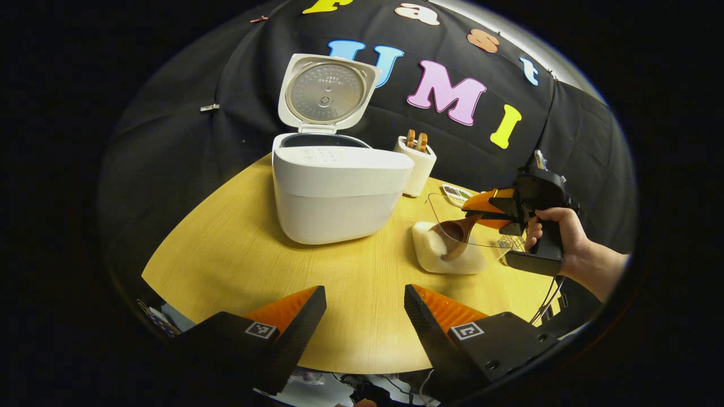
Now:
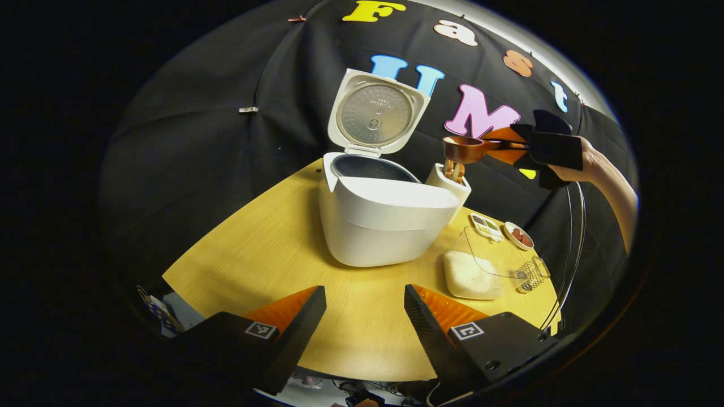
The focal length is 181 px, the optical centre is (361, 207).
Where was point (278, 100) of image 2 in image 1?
[239, 94]
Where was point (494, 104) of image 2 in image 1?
[457, 78]
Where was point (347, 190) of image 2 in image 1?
[283, 159]
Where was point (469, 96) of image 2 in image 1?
[431, 71]
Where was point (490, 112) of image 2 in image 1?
[453, 85]
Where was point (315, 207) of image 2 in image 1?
[272, 190]
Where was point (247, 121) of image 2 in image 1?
[209, 119]
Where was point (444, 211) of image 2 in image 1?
[399, 173]
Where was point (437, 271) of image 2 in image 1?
[406, 244]
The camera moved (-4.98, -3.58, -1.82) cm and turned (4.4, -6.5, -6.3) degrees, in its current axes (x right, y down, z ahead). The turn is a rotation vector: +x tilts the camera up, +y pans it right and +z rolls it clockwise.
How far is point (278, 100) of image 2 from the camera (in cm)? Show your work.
Match in image 1: (239, 94)
Lens distortion: too large to triangulate
Depth by eye ≈ 65.2 cm
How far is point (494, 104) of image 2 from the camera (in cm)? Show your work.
Match in image 1: (457, 78)
Lens distortion: too large to triangulate
Depth by eye ≈ 53.7 cm
